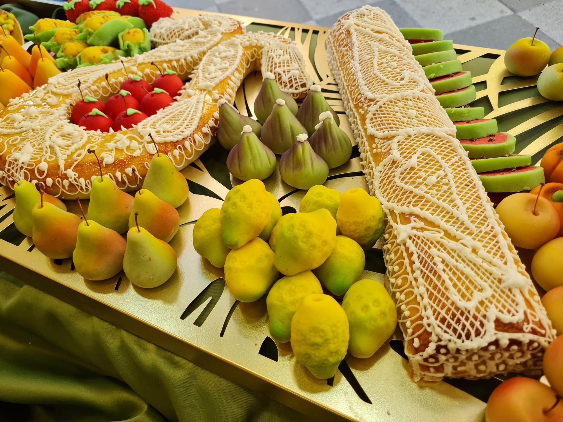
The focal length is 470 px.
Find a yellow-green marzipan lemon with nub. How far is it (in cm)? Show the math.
Pixel: (320, 334)
Edge pixels: (317, 294), (322, 378)
Span in the image = sqrt((322 - 317)^2 + (378 - 294)^2) = 84 px
Actual span: about 4.9 cm
Distance from the camera = focal length * actual span / span in the image = 470 * 4.9 / 84 = 27.4 cm
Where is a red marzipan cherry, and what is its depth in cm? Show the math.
Pixel: (168, 81)
Edge pixels: (151, 63), (179, 89)
Span in the image = sqrt((179 - 151)^2 + (89 - 63)^2) = 38 px
Actual span: about 3.8 cm
Distance from the camera = focal length * actual span / span in the image = 470 * 3.8 / 38 = 47.0 cm
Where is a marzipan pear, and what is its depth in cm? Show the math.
Pixel: (109, 203)
Edge pixels: (87, 149), (121, 232)
Span in the image = sqrt((121 - 87)^2 + (232 - 149)^2) = 90 px
Actual span: about 6.6 cm
Distance from the camera = focal length * actual span / span in the image = 470 * 6.6 / 90 = 34.5 cm
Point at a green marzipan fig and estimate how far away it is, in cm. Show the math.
Pixel: (331, 141)
Edge pixels: (320, 113), (340, 165)
Span in the image = sqrt((340 - 320)^2 + (165 - 113)^2) = 56 px
Actual span: about 4.6 cm
Distance from the camera = focal length * actual span / span in the image = 470 * 4.6 / 56 = 38.6 cm
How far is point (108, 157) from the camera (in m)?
0.38
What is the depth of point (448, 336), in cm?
27.1
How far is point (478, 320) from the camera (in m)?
0.27
